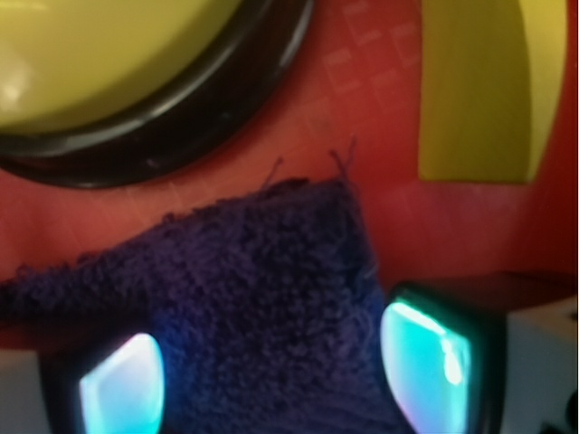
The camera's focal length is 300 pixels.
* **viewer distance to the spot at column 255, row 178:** 0.063 metres.
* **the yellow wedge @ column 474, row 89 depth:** 0.046 metres.
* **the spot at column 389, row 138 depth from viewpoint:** 0.063 metres.
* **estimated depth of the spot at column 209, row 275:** 0.061 metres.
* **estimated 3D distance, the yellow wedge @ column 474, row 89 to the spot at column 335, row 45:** 0.029 metres.
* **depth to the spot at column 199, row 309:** 0.062 metres.
